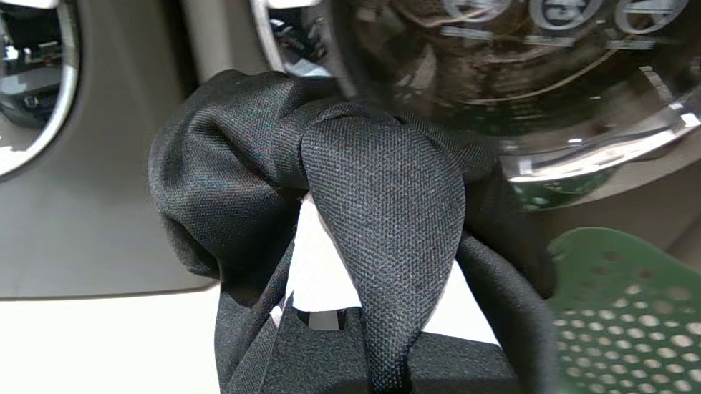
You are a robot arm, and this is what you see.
closer to camera: pixel (x=494, y=111) or pixel (x=20, y=314)?
Pixel (x=494, y=111).
depth from camera for pixel (x=699, y=85)
Report lengths in metres.
0.467 meters.
Please verify whether the lens is less than 0.2 meters from pixel (x=559, y=100). Reply YES or NO.
NO.
Tell me how far into the scene pixel (x=36, y=105) sits, measured from the camera. Report lengths in metres.
0.483 meters.
Work out how far pixel (x=475, y=64) is from the camera's viewpoint. Report lengths in metres.
0.447 meters.
